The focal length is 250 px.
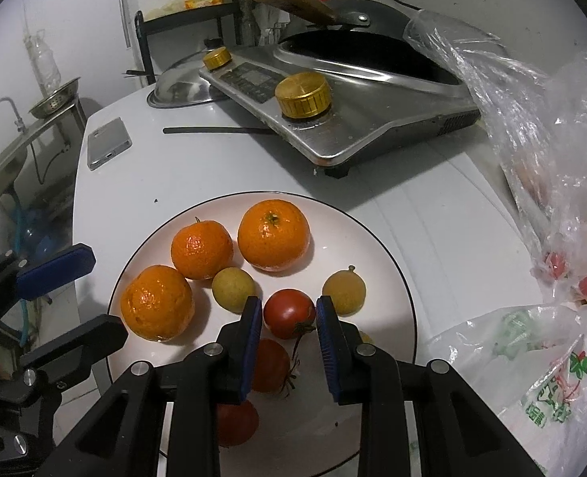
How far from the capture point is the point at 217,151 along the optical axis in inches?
10.25

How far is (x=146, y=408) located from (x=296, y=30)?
17.92 inches

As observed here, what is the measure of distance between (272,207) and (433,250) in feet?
0.444

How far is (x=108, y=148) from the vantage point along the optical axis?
11.01 inches

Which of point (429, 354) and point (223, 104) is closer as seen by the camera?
point (429, 354)

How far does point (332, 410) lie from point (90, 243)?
9.89 inches

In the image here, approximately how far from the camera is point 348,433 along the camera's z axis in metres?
0.090

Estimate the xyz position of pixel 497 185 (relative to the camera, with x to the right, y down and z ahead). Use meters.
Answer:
(0.265, -0.068, 0.232)

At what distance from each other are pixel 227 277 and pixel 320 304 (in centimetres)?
5.3

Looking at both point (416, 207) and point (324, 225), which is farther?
point (416, 207)

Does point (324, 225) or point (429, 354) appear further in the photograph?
point (324, 225)

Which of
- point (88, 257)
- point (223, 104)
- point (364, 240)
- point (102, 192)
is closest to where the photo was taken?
point (88, 257)

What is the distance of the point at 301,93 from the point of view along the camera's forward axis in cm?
14.7

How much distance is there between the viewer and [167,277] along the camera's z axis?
0.116 m

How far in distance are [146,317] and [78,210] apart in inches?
9.06

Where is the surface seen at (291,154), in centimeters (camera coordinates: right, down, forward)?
(-0.2, -8.9, 25.2)

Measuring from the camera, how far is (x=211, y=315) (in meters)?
0.142

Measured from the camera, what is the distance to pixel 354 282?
0.131 m

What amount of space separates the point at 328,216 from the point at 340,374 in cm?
10.9

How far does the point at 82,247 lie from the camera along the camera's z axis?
98 millimetres

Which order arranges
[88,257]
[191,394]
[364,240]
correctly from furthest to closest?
[364,240] > [88,257] > [191,394]

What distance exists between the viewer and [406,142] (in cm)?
24.5

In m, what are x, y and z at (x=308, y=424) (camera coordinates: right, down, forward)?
(0.008, 0.097, 0.102)
